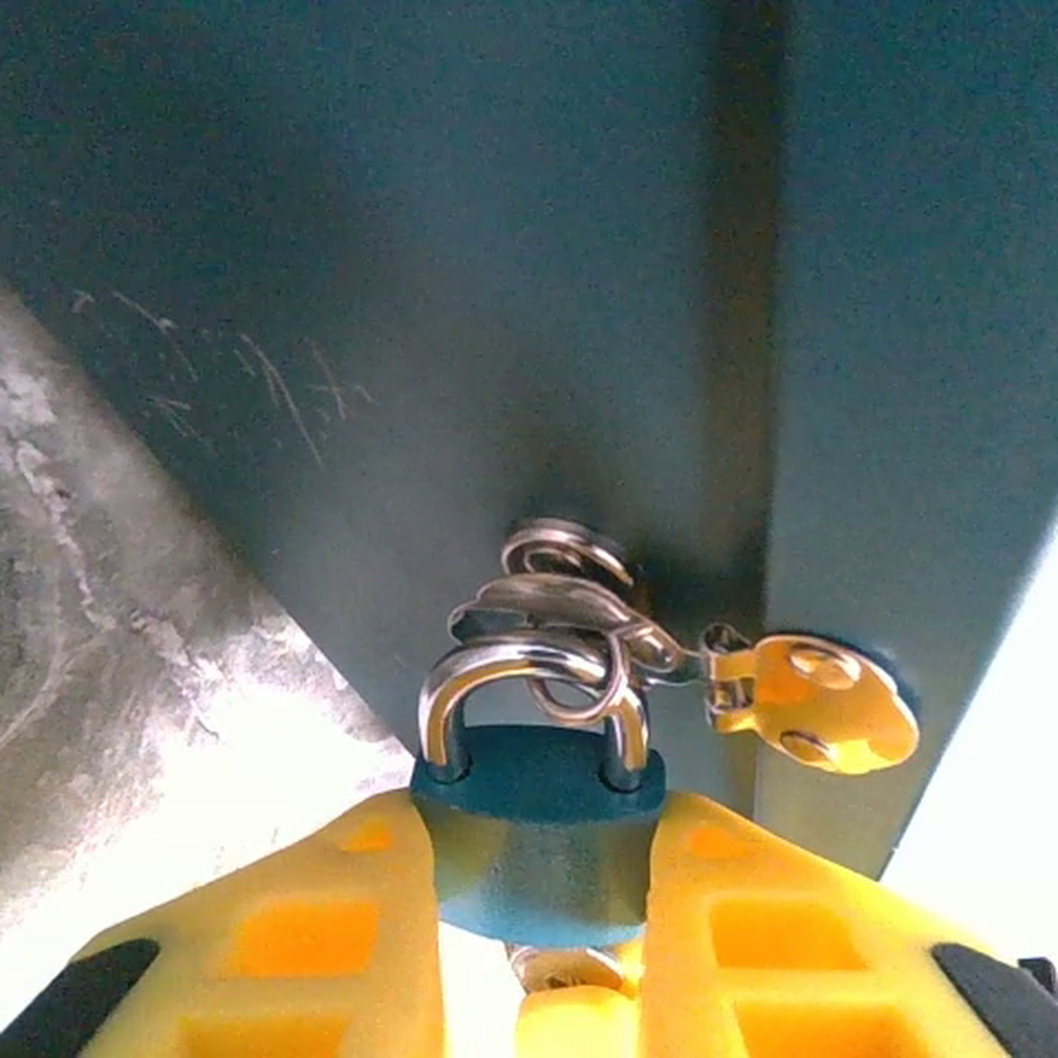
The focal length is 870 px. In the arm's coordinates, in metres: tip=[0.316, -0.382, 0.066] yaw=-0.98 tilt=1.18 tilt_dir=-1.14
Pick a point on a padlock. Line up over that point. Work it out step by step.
Padlock: at (538, 790)
Spot straight below the gripper: (195, 726)
Offset right in the picture ≈ -0.002 m
Offset up in the picture ≈ 0.013 m (measured in the arm's xy plane; from this camera angle, the point appears below the landing spot)
Picture right, in the arm's axes = (cos(yaw), sin(yaw)) = (cos(-0.98), sin(-0.98)) = (0.557, -0.830)
Picture up, in the arm's axes = (-sin(yaw), cos(yaw)) = (0.830, 0.557)
Move = offset right × picture right + offset up × picture up = -0.002 × (0.557, -0.830) + 0.013 × (0.830, 0.557) = (0.010, 0.009) m
Goal = tip + move = (0.316, -0.382) + (0.010, 0.009) = (0.326, -0.373) m
Length of the move = √(0.010² + 0.009²) = 0.013 m
Lined up before the move (within 0.02 m)? 0.013 < 0.02, so yes
